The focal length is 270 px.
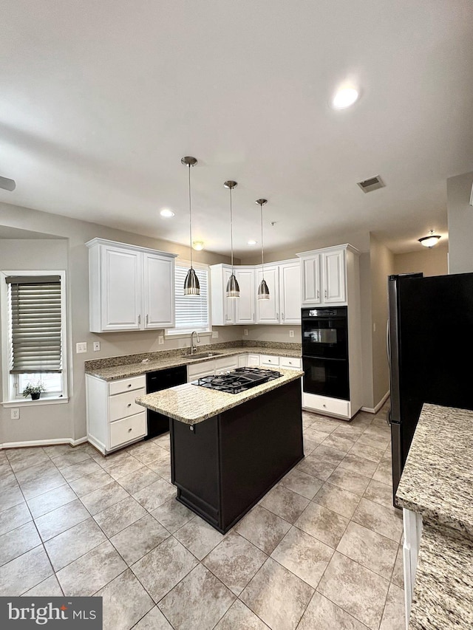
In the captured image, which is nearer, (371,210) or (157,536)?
(157,536)

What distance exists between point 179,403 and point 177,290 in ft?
9.76

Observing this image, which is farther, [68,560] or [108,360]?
[108,360]

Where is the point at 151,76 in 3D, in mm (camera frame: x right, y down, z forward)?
(-450, -1270, 1415)

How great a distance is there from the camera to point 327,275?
12.8 ft

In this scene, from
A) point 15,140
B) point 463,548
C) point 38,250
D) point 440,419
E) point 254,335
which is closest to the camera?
point 463,548

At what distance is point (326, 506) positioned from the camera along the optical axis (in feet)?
7.15

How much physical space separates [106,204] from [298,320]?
130 inches

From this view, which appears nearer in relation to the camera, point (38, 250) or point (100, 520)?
point (100, 520)

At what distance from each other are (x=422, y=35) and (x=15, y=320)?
440cm

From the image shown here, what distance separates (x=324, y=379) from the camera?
13.0ft

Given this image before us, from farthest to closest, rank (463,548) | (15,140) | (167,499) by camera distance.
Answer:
(167,499) → (15,140) → (463,548)

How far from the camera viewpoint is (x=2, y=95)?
1.51 m

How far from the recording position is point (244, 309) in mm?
5246

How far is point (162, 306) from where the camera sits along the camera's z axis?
392 centimetres

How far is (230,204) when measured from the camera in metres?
3.06

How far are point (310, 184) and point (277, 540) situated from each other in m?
3.00

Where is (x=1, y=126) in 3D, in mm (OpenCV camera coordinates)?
(-1547, -1239, 1748)

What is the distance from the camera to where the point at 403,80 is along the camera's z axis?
1.46 metres

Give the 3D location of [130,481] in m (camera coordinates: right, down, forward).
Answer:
(-1.02, 1.60, 2.56)

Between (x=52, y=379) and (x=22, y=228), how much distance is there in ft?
6.11

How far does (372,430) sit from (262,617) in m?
2.77

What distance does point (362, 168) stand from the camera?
2346 mm
